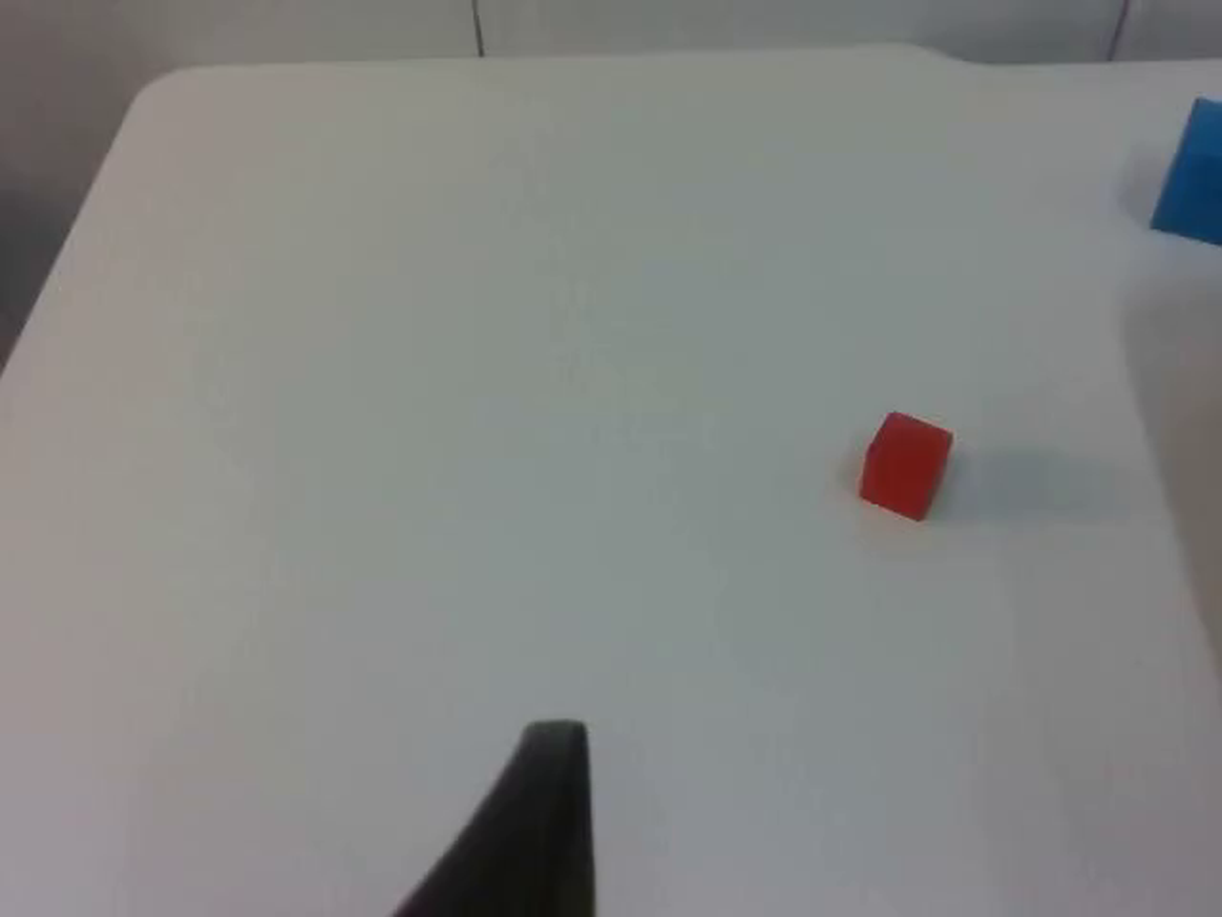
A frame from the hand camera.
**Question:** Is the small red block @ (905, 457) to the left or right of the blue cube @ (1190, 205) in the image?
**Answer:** left

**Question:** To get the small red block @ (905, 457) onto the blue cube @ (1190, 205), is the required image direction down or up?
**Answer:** up

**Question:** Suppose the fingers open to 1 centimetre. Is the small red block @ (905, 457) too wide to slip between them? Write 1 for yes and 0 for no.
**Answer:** 1

